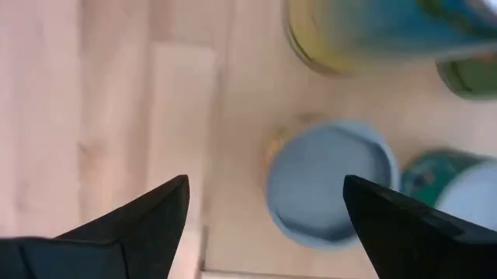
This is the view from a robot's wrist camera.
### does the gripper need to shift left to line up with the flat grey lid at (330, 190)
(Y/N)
N.

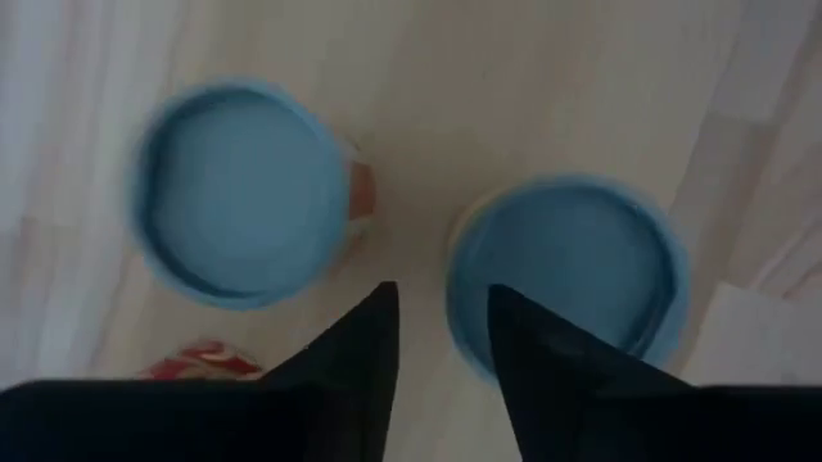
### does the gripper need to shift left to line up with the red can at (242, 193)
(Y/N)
Y.

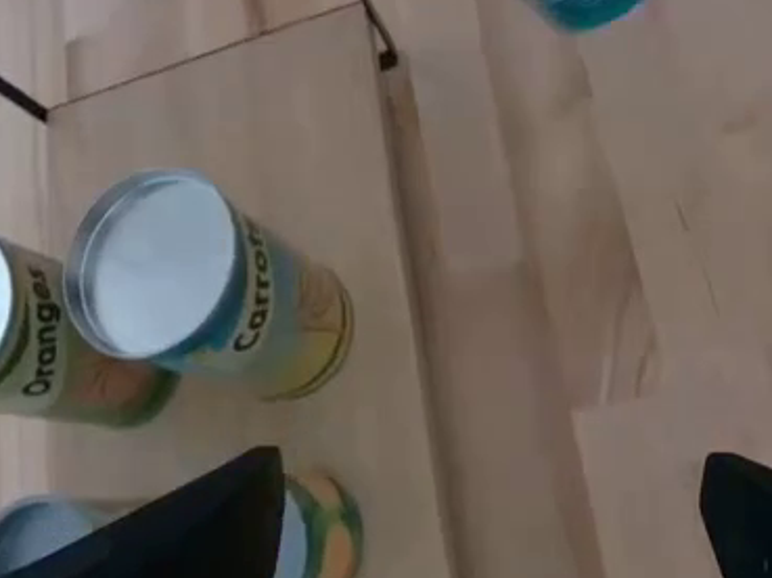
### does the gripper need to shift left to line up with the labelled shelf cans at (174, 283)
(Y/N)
Y.

